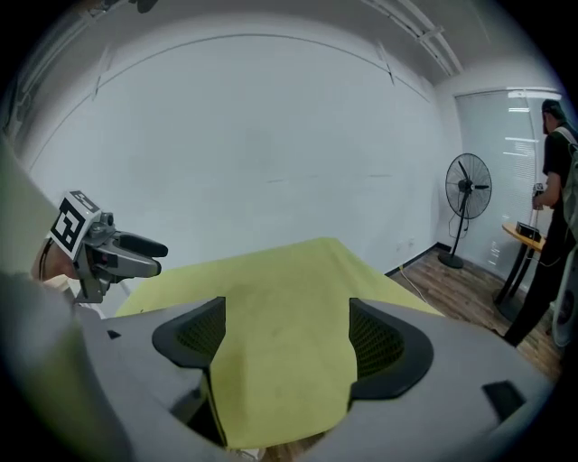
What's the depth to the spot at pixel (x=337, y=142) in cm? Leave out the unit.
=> 72.6
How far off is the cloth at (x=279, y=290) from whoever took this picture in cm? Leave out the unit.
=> 36.4
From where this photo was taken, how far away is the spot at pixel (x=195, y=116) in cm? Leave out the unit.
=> 48.6
